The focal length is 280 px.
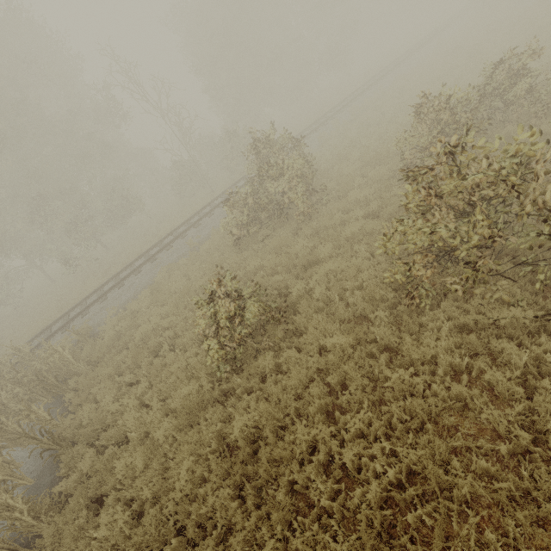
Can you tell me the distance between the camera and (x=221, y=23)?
2562cm

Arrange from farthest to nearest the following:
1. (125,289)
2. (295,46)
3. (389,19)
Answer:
(389,19) > (295,46) > (125,289)

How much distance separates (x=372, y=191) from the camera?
997cm

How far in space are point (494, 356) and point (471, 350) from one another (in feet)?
1.16

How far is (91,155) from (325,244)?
70.8ft

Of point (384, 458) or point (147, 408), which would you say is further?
point (147, 408)

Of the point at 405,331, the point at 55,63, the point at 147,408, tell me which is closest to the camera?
the point at 405,331

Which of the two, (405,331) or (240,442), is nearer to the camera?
(240,442)

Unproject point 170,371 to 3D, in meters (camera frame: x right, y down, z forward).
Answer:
(-3.18, 2.89, 8.30)

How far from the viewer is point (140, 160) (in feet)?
98.9

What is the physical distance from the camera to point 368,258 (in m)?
7.88

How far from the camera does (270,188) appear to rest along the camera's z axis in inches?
414

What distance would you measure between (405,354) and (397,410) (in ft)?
3.58

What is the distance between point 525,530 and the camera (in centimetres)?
324

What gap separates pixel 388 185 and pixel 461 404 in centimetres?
732

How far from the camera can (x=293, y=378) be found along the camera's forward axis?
221 inches

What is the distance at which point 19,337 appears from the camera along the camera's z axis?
1633 cm

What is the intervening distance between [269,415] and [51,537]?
17.4ft

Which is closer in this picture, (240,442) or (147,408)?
(240,442)

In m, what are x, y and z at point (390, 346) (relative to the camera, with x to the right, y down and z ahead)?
(2.34, 1.44, 5.60)

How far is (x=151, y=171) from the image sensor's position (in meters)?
28.5
